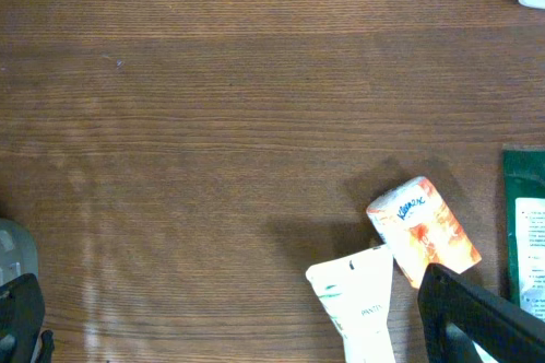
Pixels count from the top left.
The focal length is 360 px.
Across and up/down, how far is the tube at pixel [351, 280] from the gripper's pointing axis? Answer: Move the gripper 9.7 cm right and 12.1 cm down.
